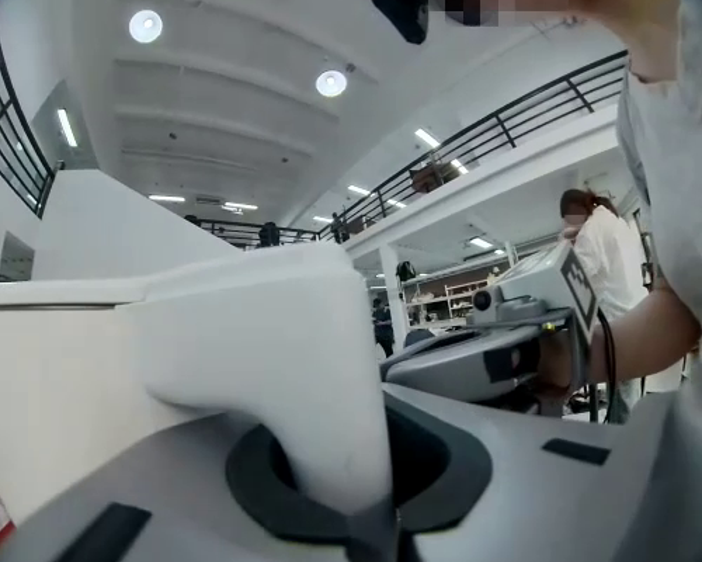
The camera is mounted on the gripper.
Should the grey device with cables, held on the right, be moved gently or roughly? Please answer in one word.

Gently

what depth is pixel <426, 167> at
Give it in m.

3.48 m

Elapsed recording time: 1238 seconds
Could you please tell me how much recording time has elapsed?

1238 seconds

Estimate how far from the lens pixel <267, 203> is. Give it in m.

5.96 m

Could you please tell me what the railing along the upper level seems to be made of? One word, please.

Metal

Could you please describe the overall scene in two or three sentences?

The photo shows a spacious indoor hall with a high white ceiling, bright lights and an upper level edged by dark railings. A large smooth white object fills much of the foreground, with a grey device and someone's arm to its right. Further back, a person in a white top stands near shelves holding assorted items.

